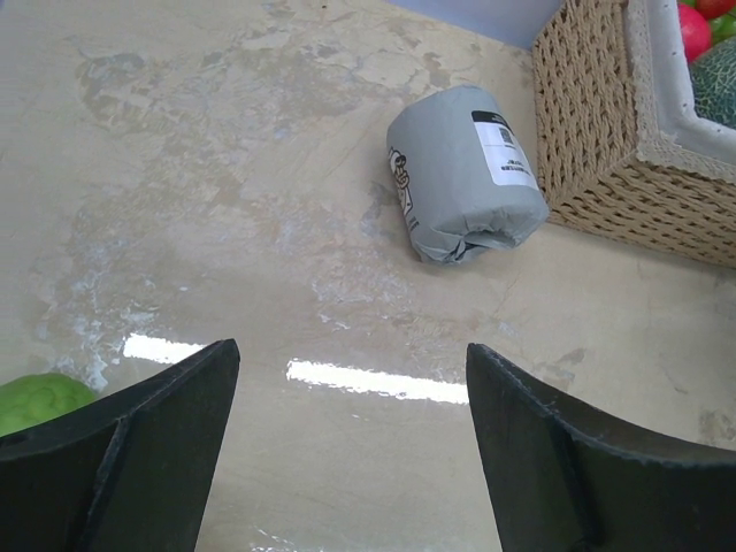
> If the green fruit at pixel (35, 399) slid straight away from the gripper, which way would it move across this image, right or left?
Left
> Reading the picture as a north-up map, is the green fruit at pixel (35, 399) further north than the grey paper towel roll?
No
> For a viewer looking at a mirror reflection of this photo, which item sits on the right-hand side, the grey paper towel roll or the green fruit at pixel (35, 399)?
The green fruit
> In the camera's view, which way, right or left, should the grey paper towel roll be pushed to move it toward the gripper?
Left
